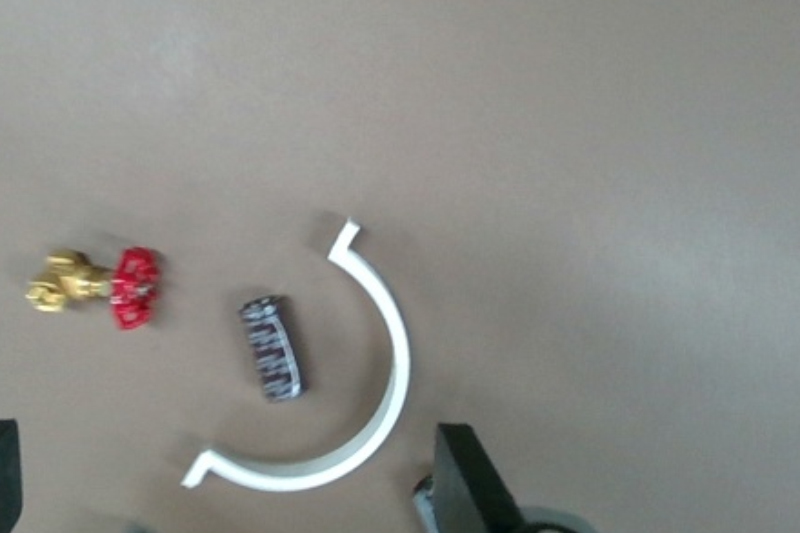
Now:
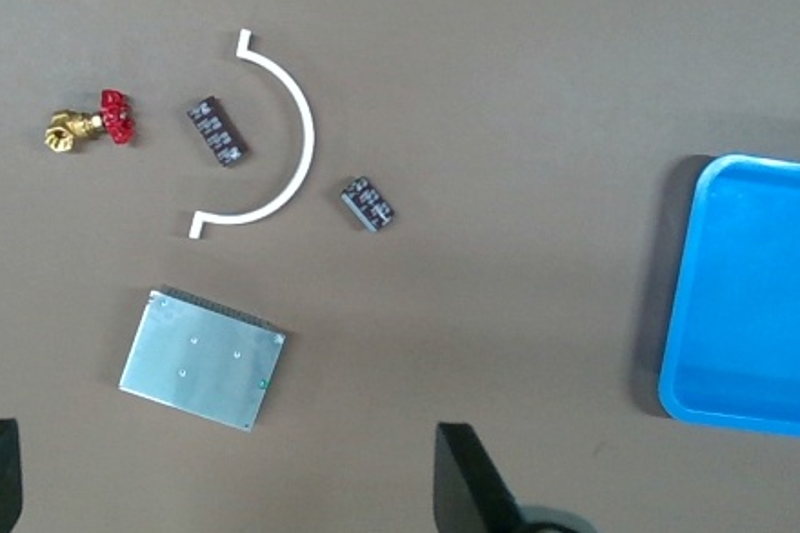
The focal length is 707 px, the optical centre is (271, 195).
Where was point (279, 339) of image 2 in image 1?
out of view
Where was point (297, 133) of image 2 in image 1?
[380, 381]
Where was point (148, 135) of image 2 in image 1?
[174, 316]
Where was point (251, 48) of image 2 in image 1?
[354, 247]
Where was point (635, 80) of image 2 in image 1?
out of view
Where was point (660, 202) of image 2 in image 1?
out of view
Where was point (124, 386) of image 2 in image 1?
out of view
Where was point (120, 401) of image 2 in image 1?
out of view
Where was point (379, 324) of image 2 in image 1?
out of view
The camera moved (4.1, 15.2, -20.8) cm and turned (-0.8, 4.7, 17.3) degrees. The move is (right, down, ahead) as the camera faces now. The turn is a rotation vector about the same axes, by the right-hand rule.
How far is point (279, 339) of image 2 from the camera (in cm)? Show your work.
Same point in image 1: out of view, so can't triangulate
Depth ~ 65.2 cm
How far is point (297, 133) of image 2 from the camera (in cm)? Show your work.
Same point in image 1: (380, 381)
Lens distortion: small
Without the rotation = (380, 381) rotated by (0.8, -4.7, -17.3) degrees = (370, 337)
Shift in y = 337 - 133 = 204 px
Pixels from centre = 337 - 195 = 142 px
Depth = (focal length * move down - pixels from centre * move ahead) / shift = (707 * 15.2 - 142 * (-20.8)) / 204 = (10746.4 - (-2953.6)) / 204 = 13700 / 204 = 67.2 cm
